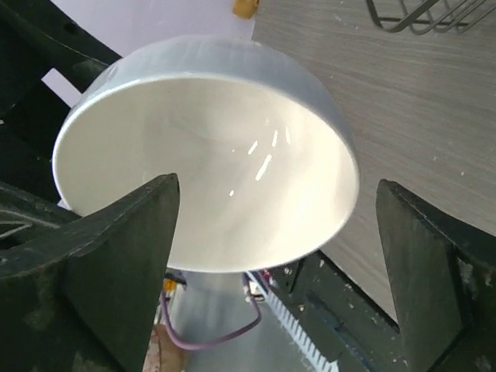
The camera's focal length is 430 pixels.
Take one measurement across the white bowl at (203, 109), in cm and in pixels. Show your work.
Actual size ≈ 10.8 cm
Edges: (93, 83), (342, 226)
Size in pixels = √((342 - 93)² + (226 - 83)²) = 287 px
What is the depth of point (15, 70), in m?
0.22
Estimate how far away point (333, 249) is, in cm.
53.6
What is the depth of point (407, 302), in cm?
11.3
